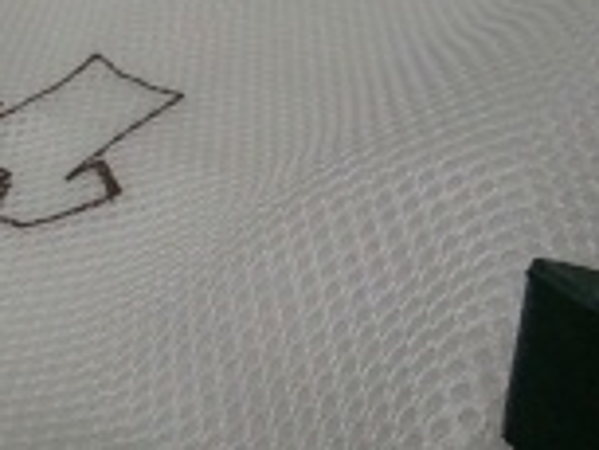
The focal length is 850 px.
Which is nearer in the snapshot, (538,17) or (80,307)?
(80,307)

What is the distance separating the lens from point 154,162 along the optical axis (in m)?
0.199

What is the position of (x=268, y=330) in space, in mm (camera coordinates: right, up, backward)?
(-6, -19, -151)

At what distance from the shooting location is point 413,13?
0.791 ft

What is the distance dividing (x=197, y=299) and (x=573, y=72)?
88 mm

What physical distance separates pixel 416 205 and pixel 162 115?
0.266ft

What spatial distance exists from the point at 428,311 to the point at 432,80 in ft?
0.241

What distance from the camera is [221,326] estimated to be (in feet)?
0.508

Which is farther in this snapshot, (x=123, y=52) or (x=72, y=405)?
(x=123, y=52)

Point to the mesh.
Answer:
[189,397]

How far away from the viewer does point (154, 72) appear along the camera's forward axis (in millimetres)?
227

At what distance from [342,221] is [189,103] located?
72 millimetres

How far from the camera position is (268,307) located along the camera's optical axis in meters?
0.154

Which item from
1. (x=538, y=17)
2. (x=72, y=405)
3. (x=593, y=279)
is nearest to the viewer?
(x=593, y=279)

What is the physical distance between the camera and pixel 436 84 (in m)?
0.195

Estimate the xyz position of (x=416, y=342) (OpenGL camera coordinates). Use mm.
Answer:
(18, -19, -140)

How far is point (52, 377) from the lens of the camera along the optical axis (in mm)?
152

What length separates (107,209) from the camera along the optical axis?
188 mm
